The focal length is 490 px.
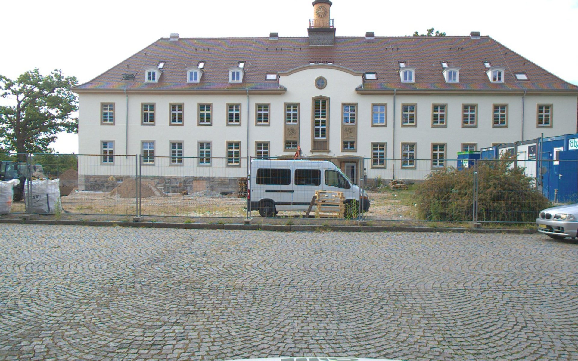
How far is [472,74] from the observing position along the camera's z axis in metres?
50.2

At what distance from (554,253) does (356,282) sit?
16.7 feet

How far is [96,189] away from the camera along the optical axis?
50.5 m

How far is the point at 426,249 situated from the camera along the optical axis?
400 inches

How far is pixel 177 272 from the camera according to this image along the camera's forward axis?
25.0ft

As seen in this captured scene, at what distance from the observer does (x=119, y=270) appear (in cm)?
761

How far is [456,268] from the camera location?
8.11 meters

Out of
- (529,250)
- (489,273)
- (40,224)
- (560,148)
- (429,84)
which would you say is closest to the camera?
(489,273)

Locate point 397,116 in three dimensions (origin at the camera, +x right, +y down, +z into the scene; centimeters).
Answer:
(1039, -582, 4862)

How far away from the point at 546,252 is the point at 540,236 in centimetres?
367

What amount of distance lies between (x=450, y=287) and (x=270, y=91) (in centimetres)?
4351

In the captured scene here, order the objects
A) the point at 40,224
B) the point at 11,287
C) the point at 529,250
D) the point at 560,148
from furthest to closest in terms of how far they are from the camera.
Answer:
the point at 560,148 > the point at 40,224 > the point at 529,250 > the point at 11,287

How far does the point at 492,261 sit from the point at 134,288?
20.0ft

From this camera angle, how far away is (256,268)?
7.84 metres

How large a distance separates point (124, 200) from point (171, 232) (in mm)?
23194

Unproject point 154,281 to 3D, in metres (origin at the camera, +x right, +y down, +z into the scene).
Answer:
(-2.00, 1.43, 7.00)

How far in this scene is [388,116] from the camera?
4870 cm

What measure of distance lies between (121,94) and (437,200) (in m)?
41.8

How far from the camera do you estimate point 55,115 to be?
7479 centimetres

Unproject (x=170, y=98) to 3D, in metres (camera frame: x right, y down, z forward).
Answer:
(-12.65, -7.73, 49.96)

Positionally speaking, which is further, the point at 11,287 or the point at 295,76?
the point at 295,76

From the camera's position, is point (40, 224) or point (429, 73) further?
point (429, 73)

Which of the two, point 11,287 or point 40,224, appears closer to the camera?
point 11,287
